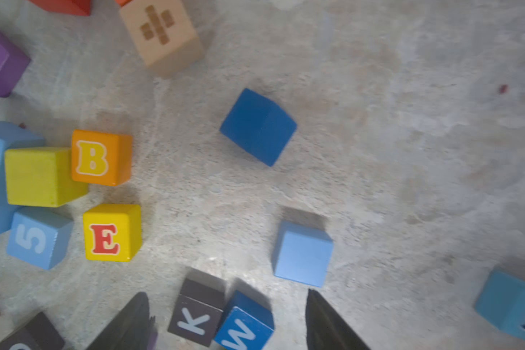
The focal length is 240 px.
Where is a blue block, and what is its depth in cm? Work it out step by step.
Position in the image: (259, 126)
Edges: (231, 109), (286, 143)
Span in pixels = √((286 − 231)² + (143 − 109)²) = 65 px
True span ≈ 3.8 cm
Distance = focal length × true span / span in pixels = 240 × 3.8 / 65 = 14.0 cm
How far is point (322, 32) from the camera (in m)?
0.138
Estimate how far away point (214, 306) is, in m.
0.151
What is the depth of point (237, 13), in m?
0.139
